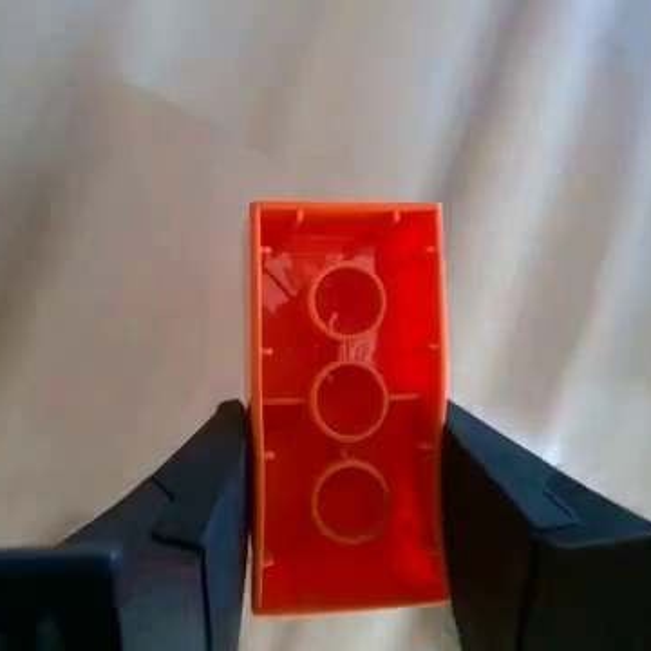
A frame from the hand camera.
Q1. How far away from the viewer does the orange block sit?
[a] 92mm
[b] 157mm
A1. a

Q2. Give your best guess for how wide the orange block is.
[a] 57mm
[b] 30mm
A2. b

Q3. Can you estimate how long the orange block is?
[a] 245mm
[b] 61mm
[c] 122mm
A3. b

